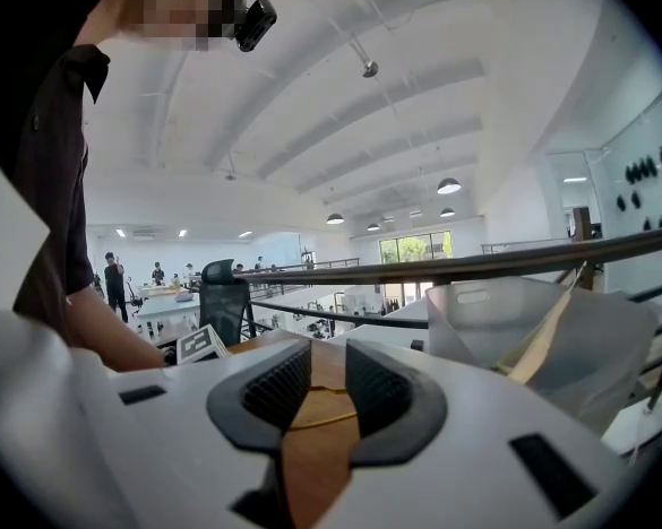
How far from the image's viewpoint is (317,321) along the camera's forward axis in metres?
6.553

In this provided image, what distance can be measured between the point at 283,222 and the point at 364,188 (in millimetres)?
2925

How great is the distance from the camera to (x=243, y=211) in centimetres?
442.6

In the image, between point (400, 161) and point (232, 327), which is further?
point (400, 161)

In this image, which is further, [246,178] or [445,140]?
[246,178]

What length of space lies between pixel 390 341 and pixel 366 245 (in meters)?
4.599

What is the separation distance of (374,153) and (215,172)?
160.33 inches

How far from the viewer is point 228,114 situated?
6.446ft

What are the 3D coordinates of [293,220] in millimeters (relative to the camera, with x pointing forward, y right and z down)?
(5479, -1248, -1453)

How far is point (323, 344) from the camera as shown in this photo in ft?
2.148

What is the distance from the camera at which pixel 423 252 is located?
18.470 ft

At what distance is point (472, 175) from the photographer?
4.190m

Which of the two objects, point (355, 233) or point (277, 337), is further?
point (355, 233)

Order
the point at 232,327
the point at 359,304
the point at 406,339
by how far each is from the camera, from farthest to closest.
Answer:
the point at 359,304 > the point at 406,339 > the point at 232,327

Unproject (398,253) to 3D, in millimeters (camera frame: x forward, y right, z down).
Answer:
(5956, 2474, -377)

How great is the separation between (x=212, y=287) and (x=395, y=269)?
120.7cm

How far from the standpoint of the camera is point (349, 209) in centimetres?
618.8

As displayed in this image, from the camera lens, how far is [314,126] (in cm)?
278.4

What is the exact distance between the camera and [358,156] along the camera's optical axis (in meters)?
3.980

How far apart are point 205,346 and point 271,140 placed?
4099mm

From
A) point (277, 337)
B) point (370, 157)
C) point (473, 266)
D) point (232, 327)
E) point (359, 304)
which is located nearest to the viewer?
point (473, 266)

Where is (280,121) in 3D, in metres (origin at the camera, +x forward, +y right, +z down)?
(2.502, -0.947, -2.669)

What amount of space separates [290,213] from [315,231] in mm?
1107
